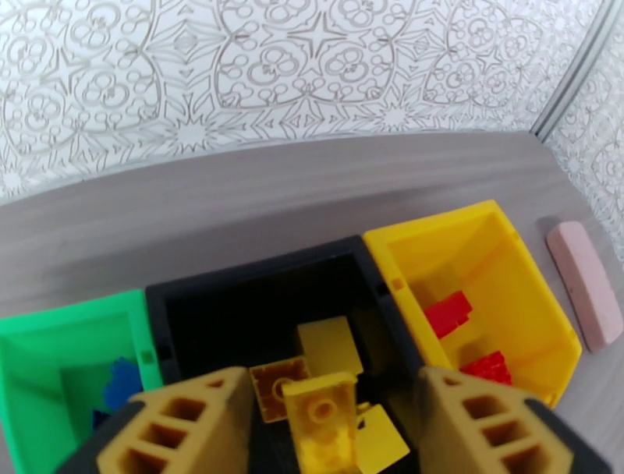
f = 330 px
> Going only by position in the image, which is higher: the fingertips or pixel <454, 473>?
In the image, the fingertips appear higher than pixel <454, 473>.
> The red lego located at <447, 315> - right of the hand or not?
yes
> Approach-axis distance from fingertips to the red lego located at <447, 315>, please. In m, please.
The red lego located at <447, 315>: 0.100 metres.
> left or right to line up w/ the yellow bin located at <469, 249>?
Easy: right.
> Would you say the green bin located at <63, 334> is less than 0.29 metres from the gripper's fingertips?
yes
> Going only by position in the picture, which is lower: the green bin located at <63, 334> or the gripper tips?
The gripper tips are lower in the picture.
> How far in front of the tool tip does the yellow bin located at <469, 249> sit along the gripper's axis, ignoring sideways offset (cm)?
Approximately 15.4 centimetres.
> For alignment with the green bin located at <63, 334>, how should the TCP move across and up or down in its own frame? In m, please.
It's 0.149 metres left and 0.025 metres down.
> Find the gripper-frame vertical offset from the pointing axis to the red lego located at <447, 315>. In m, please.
The gripper should go 0.066 metres down.
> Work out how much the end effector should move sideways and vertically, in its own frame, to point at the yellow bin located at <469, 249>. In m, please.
Move 0.114 metres right and 0.045 metres down.
